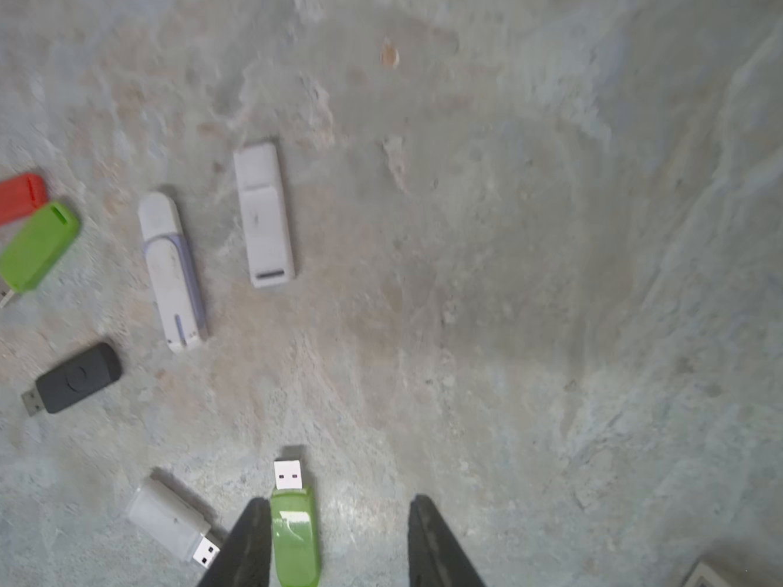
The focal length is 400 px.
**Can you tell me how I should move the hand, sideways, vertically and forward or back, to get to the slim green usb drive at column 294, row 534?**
Left: 2.1 centimetres, down: 8.5 centimetres, forward: 5.1 centimetres.

